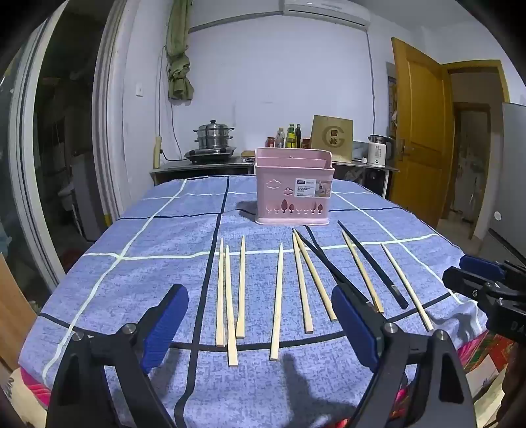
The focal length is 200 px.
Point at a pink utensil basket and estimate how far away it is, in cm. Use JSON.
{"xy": [295, 178], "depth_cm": 34.8}
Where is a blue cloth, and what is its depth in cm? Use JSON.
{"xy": [159, 246], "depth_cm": 30.4}
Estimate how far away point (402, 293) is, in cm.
20.3
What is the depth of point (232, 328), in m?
0.175
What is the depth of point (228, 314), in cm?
19.1
